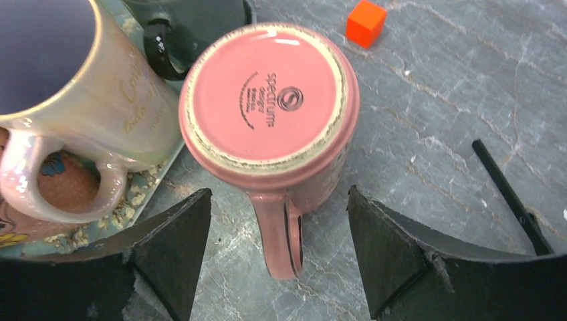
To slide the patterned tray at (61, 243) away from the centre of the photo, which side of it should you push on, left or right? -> Right.
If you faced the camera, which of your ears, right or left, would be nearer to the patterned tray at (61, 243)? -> Right.
